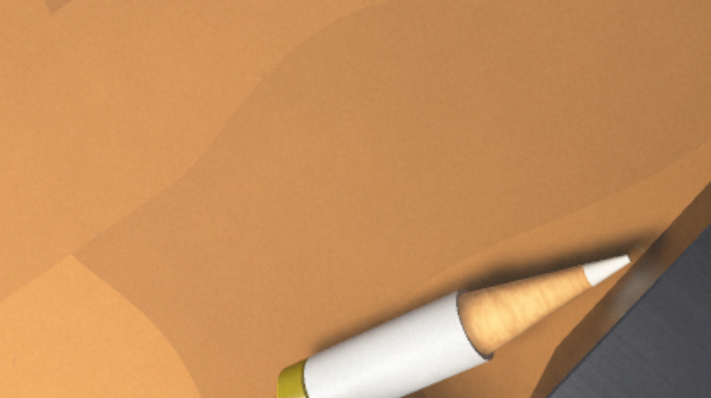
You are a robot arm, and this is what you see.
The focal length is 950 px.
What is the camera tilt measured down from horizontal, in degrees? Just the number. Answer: 66
